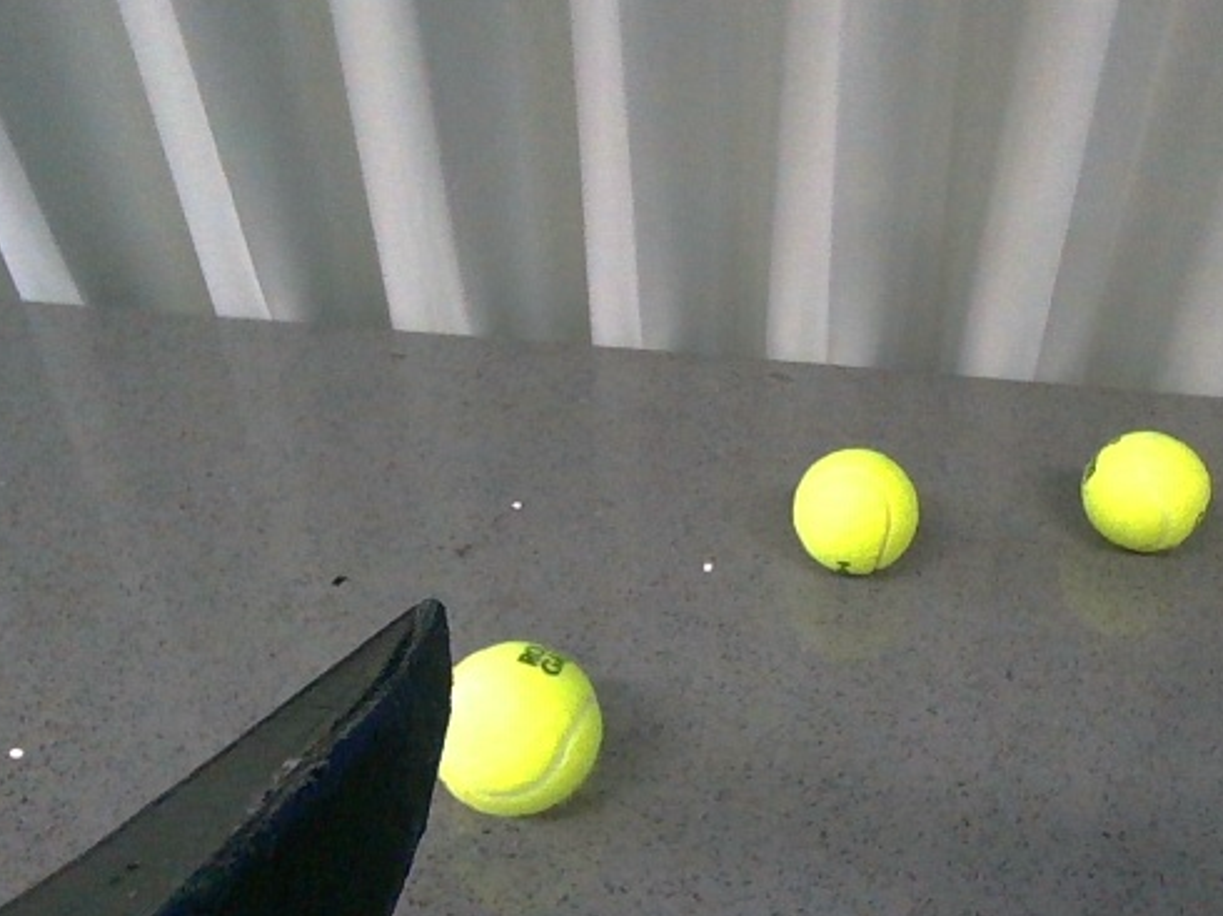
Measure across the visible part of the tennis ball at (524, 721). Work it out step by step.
True size ≈ 6.5 cm
Endpoints: (511, 814), (536, 644)
Size in the image = √((536 − 511)² + (814 − 644)²) = 172 px
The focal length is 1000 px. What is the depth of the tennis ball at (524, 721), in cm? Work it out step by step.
Distance from the camera = focal length × true size ÷ size in the image = 1000 × 6.5 ÷ 172 = 37.8 cm
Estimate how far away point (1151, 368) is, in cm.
75.9
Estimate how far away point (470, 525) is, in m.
0.57
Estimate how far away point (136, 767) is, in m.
0.41
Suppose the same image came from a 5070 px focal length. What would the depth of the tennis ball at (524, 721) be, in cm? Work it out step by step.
Distance from the camera = focal length × true size ÷ size in the image = 5070 × 6.5 ÷ 172 = 191.6 cm
